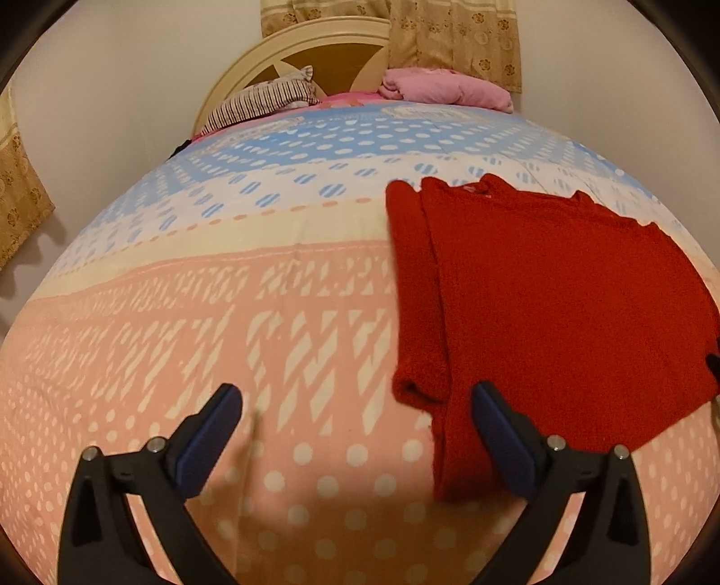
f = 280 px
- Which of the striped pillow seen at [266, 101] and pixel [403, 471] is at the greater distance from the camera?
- The striped pillow seen at [266, 101] is the more distant one.
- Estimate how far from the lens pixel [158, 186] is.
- I'd say 50 centimeters.
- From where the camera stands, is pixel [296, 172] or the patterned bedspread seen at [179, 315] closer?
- The patterned bedspread seen at [179, 315] is in front.
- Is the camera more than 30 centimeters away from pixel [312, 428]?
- no
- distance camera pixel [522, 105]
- Looks like 115 centimeters.
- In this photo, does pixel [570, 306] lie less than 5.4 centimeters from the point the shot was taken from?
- no
